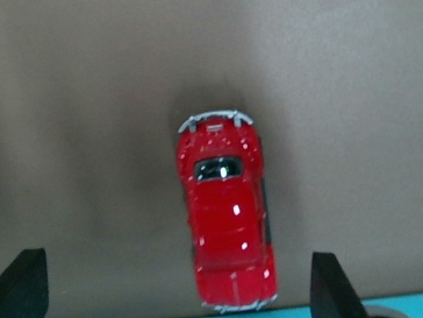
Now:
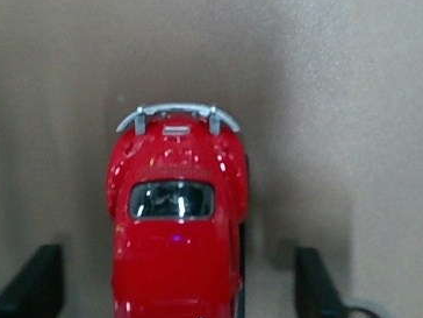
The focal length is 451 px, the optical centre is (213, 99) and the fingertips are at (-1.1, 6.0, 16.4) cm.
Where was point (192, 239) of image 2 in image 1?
[233, 188]
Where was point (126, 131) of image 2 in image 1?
[184, 131]
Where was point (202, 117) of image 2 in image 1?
[229, 117]
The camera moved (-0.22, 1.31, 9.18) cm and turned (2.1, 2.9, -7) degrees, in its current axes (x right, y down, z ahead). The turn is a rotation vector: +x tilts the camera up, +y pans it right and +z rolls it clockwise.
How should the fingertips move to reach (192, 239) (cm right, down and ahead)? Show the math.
Same point in image 1: (233, 188)
Lens distortion: small
Without the rotation = (233, 188) rotated by (-2.1, -2.9, 7) degrees = (198, 206)
Disparity in y = 206 - 239 = -33 px
Pixels from centre = 206 - 99 = 107 px
Depth = (focal length * move down - pixels from centre * move ahead) / disparity = (451 * 1.31 - 107 * 9.18) / (-33) = (590.81 - 982.26) / (-33) = -391.45 / (-33) = 11.9 cm
Right of the camera = (x - centre x) * depth / focal length = (192 - 213) * 11.9 / 451 = -0.6 cm
Down from the camera = (y - centre y) * depth / focal length = (239 - 99) * 11.9 / 451 = 3.7 cm
From the fingertips = (right, down, depth) - fingertips = (-0.6, 3.7, 11.9) - (-1.1, 6.0, 16.4) = (0.5, -2.3, -4.5) cm
Is that point where the fingertips would close? no
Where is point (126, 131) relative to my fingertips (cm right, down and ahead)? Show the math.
Same point in image 1: (184, 131)
Lens distortion: small
Without the rotation = (184, 131) rotated by (-2.1, -2.9, 7) degrees = (156, 143)
Disparity in x = 156 - 126 = 30 px
Pixels from centre = 156 - 213 = -57 px
Depth = (focal length * move right - pixels from centre * move ahead) / disparity = (451 * (-0.22) - (-57) * 9.18) / 30 = (-99.22 - (-523.26)) / 30 = 424.04 / 30 = 14.1 cm
Right of the camera = (x - centre x) * depth / focal length = (126 - 213) * 14.1 / 451 = -2.7 cm
Down from the camera = (y - centre y) * depth / focal length = (131 - 99) * 14.1 / 451 = 1.0 cm
From the fingertips = (right, down, depth) - fingertips = (-2.7, 1.0, 14.1) - (-1.1, 6.0, 16.4) = (-1.6, -5.0, -2.3) cm
Is that point where the fingertips would close? no
